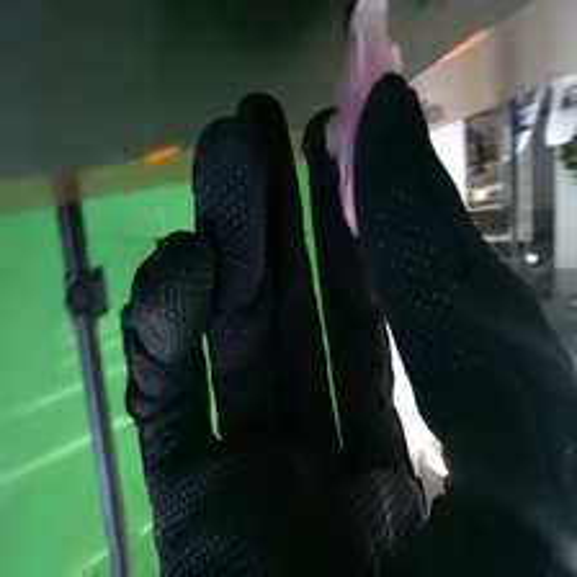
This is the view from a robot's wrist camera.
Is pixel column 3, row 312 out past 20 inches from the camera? yes
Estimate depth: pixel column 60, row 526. 38.0 inches
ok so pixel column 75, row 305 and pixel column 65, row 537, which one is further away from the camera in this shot pixel column 65, row 537
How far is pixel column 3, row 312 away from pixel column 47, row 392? 7.1 inches
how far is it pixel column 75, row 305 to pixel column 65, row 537 38.6 inches
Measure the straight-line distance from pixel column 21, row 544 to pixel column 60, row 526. 3.8 inches
